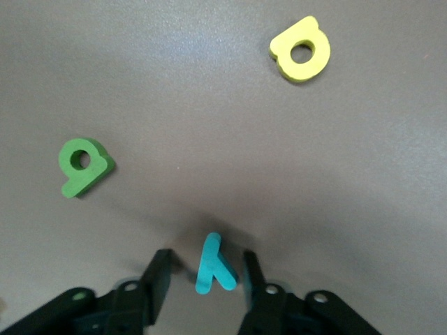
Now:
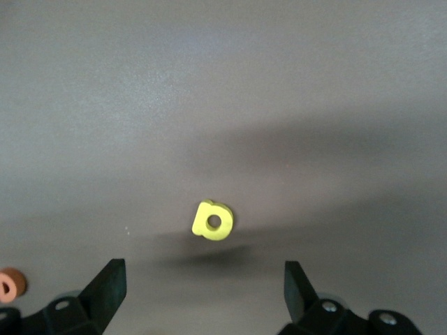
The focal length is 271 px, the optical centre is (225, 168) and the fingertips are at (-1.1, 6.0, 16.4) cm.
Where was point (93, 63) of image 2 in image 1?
out of view
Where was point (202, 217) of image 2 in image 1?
[292, 38]
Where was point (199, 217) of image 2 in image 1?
[287, 36]
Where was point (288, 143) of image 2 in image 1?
out of view
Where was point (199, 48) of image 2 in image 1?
out of view
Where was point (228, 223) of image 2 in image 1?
[319, 63]
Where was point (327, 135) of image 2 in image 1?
out of view
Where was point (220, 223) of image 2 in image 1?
[308, 60]
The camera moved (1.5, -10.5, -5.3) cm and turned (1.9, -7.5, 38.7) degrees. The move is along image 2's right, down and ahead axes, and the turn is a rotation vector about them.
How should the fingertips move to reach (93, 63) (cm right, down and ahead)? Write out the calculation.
In image 1: out of view, so can't triangulate
Depth ≈ 17.4 cm
Right of the camera = (x - centre x) * depth / focal length = (93 - 225) * 17.4 / 271 = -8.5 cm
Down from the camera = (y - centre y) * depth / focal length = (63 - 168) * 17.4 / 271 = -6.7 cm
From the fingertips = (right, down, depth) - fingertips = (-8.5, -6.7, 17.4) - (-1.1, 6.0, 16.4) = (-7.4, -12.7, 1.0) cm
Is that point where the fingertips would close? no
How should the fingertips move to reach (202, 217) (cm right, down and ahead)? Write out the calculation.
In image 1: (292, 38)
Lens distortion: small
Corrected for the turn = (292, 38) rotated by (-1.9, 7.5, -38.7) degrees = (232, 21)
Disparity in y = 21 - 217 = -196 px
Pixels from centre = 21 - 168 = -147 px
Depth = (focal length * move down - pixels from centre * move ahead) / disparity = (271 * (-10.5) - (-147) * (-5.3)) / (-196) = (-2845.5 - 779.1) / (-196) = -3624.6 / (-196) = 18.5 cm
Right of the camera = (x - centre x) * depth / focal length = (202 - 225) * 18.5 / 271 = -1.6 cm
Down from the camera = (y - centre y) * depth / focal length = (217 - 168) * 18.5 / 271 = 3.3 cm
From the fingertips = (right, down, depth) - fingertips = (-1.6, 3.3, 18.5) - (-1.1, 6.0, 16.4) = (-0.5, -2.7, 2.1) cm
Is that point where the fingertips would close? no
